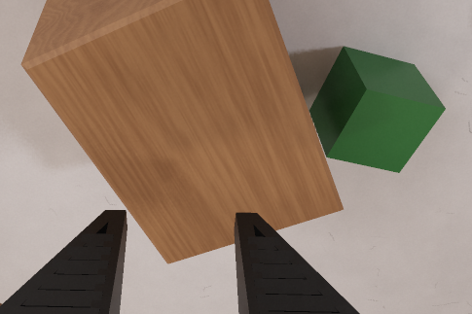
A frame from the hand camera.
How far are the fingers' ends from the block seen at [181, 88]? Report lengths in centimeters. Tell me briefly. Roughly 3.1 centimeters.
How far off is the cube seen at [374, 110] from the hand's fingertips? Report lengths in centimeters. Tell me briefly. I'd put it at 8.1 centimeters.
